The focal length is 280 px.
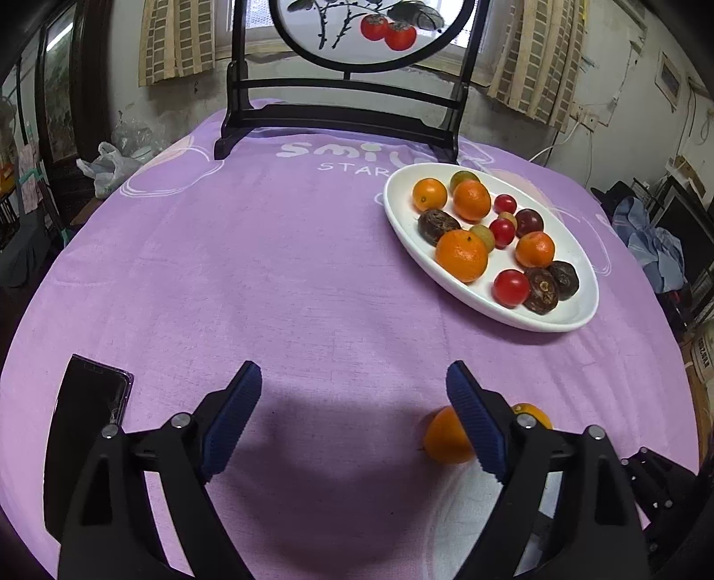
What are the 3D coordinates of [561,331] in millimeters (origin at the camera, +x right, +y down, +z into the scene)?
(155, 28, 160)

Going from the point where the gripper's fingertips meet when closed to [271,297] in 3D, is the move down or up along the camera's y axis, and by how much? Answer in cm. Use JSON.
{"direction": "up", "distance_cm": 3.2}

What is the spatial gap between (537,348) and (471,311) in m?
0.070

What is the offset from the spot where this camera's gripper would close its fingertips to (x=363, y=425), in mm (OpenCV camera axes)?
(6, 40, 12)

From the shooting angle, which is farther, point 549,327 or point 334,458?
point 549,327

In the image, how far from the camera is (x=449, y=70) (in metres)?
0.680

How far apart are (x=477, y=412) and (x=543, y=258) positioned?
0.683 ft

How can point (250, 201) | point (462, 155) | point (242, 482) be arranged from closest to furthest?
1. point (242, 482)
2. point (250, 201)
3. point (462, 155)

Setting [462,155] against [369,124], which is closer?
[369,124]

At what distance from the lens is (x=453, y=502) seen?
0.116 meters

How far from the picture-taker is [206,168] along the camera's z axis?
0.297 m

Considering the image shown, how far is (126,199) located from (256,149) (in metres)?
0.199

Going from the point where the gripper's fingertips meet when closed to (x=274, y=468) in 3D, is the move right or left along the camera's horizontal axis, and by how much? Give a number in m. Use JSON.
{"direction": "left", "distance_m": 0.042}

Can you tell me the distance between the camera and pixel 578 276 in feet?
0.768

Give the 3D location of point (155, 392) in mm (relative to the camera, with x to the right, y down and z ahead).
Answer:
(-125, 62, 132)

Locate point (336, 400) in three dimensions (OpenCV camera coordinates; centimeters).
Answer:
(-1.0, 6.2, 15.0)

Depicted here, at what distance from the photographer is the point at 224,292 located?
18.5 centimetres

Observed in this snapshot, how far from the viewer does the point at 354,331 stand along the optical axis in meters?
0.180

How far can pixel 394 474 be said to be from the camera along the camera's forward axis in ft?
0.415

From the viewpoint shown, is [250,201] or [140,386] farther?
[250,201]

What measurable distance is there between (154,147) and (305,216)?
1111 millimetres

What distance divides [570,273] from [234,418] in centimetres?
29.8

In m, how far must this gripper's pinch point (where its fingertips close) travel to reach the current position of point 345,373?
0.034

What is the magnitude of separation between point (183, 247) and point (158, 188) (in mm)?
132

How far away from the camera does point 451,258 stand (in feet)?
0.649

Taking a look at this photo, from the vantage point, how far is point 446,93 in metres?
0.758

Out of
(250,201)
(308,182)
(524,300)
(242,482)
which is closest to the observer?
(242,482)
